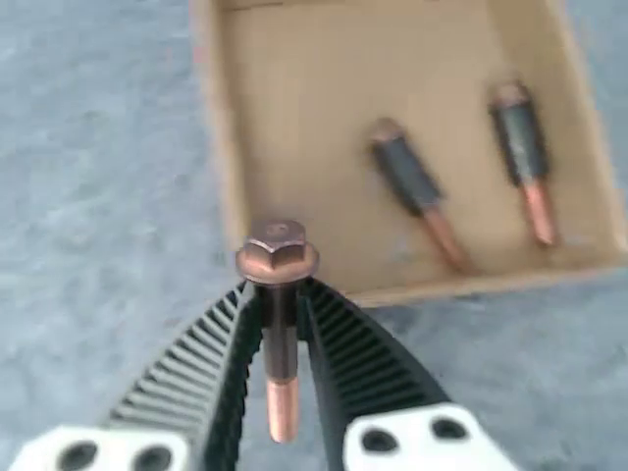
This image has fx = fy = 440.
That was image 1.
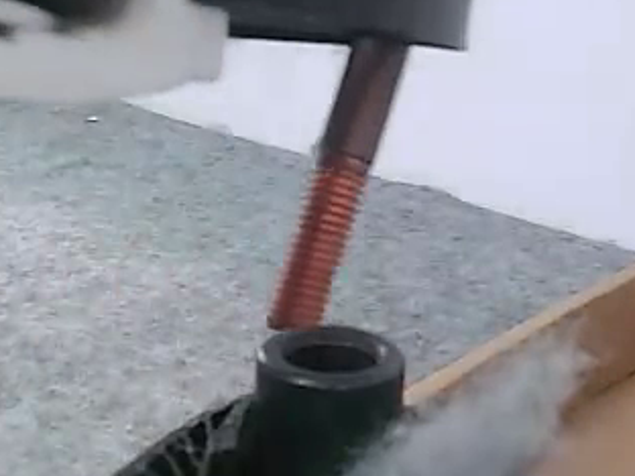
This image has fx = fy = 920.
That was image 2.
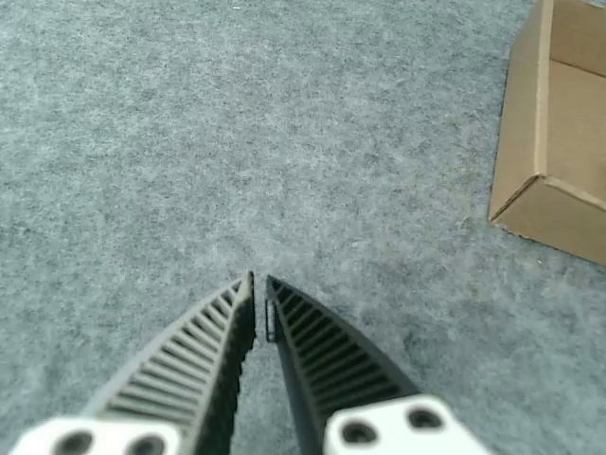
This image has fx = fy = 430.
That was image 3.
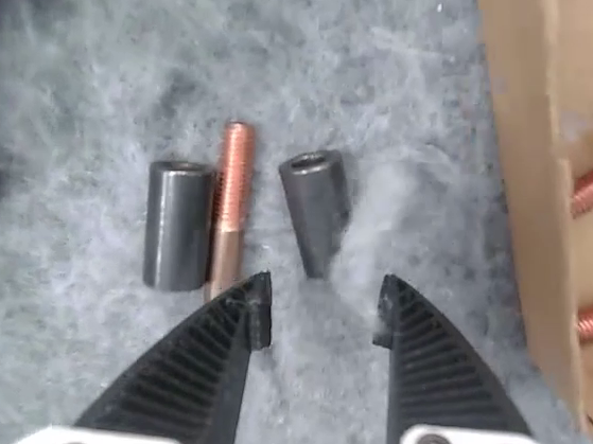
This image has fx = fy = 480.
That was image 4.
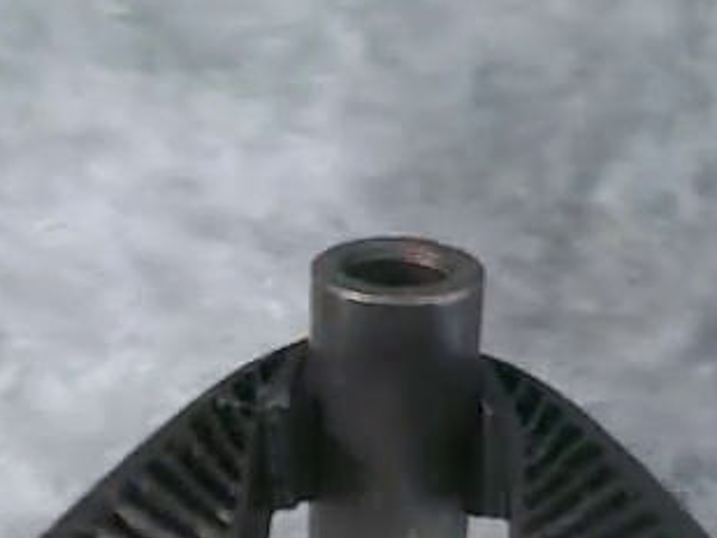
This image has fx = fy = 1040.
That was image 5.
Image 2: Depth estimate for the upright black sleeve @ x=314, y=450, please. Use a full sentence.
The upright black sleeve @ x=314, y=450 appears at a camera distance of 111 millimeters.

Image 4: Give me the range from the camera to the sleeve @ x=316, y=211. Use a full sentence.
The estimated depth of the sleeve @ x=316, y=211 from the camera is 143 millimeters.

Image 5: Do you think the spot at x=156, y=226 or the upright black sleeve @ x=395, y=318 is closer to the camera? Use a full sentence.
When the spot at x=156, y=226 and the upright black sleeve @ x=395, y=318 are compared by distance to the camera, the closer is the upright black sleeve @ x=395, y=318.

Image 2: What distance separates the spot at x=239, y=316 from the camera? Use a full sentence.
Looking through the camera, the spot at x=239, y=316 is about 364 millimeters away.

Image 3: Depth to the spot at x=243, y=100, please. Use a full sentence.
Looking through the camera, the spot at x=243, y=100 is about 231 millimeters away.

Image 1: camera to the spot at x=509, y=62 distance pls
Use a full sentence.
Relative to the camera, the spot at x=509, y=62 sits at a depth of 242 millimeters.

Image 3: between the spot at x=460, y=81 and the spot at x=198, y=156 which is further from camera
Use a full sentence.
As for the spot at x=460, y=81 and the spot at x=198, y=156, the farther away is the spot at x=460, y=81.

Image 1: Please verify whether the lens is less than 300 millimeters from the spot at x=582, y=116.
Yes.

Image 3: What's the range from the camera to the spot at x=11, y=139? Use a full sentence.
The camera sees the spot at x=11, y=139 at a depth of 202 millimeters.

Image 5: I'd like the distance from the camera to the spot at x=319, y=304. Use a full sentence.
The spot at x=319, y=304 appears at a camera distance of 118 millimeters.

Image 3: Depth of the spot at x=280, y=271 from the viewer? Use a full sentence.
The spot at x=280, y=271 appears at a camera distance of 182 millimeters.

